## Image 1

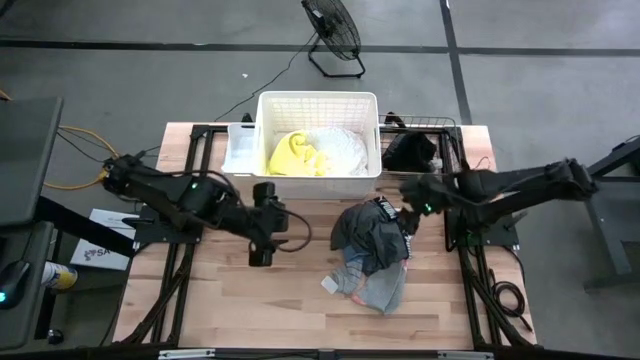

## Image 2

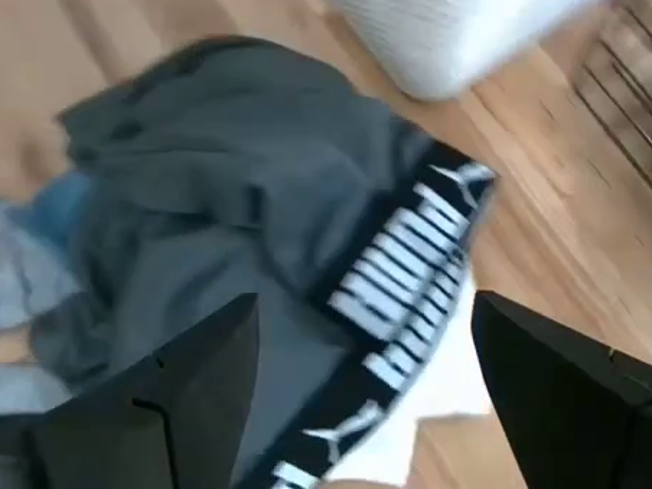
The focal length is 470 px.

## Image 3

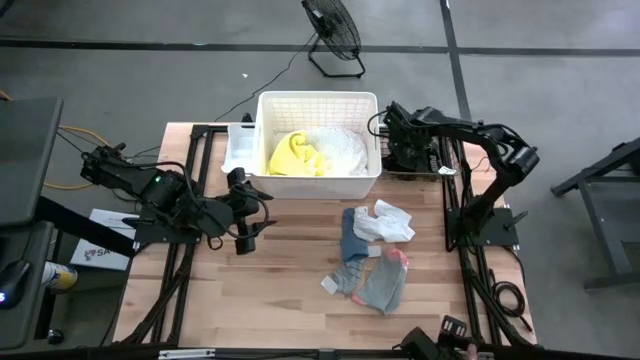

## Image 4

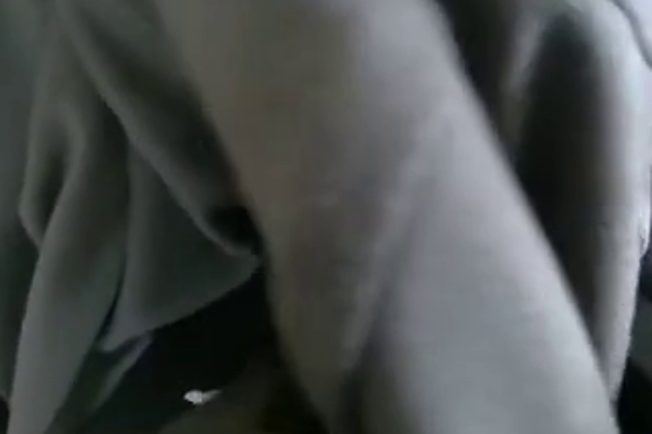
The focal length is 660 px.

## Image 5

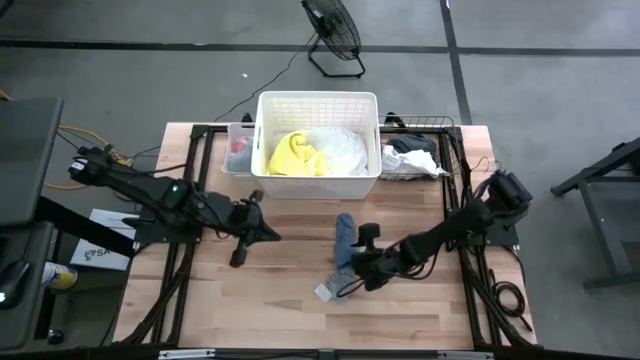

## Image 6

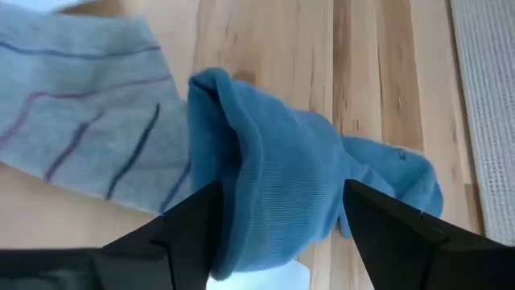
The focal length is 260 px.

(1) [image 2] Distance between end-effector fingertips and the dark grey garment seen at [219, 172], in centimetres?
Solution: 8.9 cm
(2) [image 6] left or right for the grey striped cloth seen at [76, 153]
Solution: left
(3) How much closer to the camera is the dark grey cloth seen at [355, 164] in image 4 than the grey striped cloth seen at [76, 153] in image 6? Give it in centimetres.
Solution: 3.1 cm
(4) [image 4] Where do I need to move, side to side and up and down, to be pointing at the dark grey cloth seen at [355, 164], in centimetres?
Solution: 1.6 cm left, then 3.4 cm up
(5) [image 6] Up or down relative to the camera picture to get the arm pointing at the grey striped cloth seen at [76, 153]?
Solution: up
